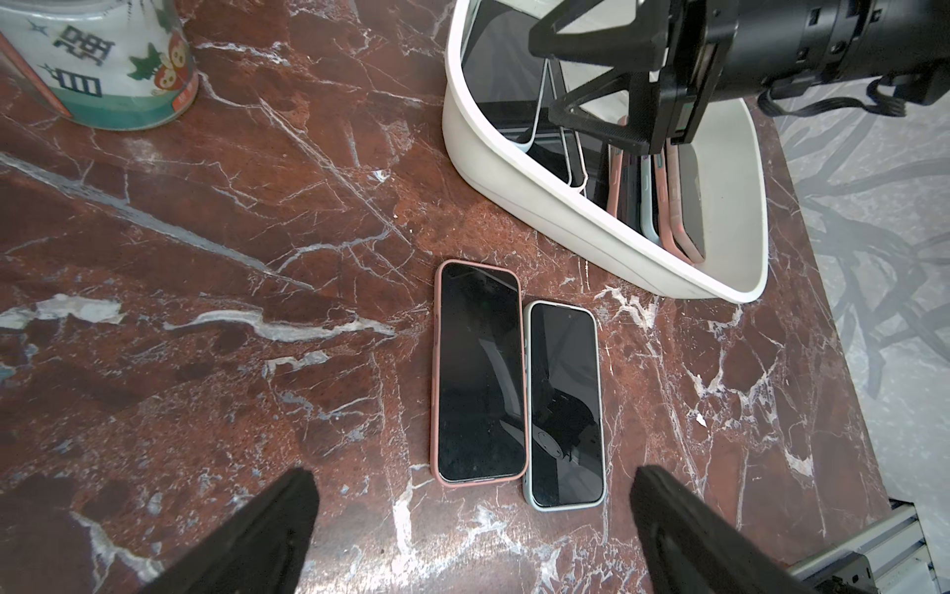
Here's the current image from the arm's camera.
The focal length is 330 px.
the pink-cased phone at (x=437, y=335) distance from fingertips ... 15.0 cm
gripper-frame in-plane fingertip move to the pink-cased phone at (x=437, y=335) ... 2.6 cm left, then 4.5 cm down
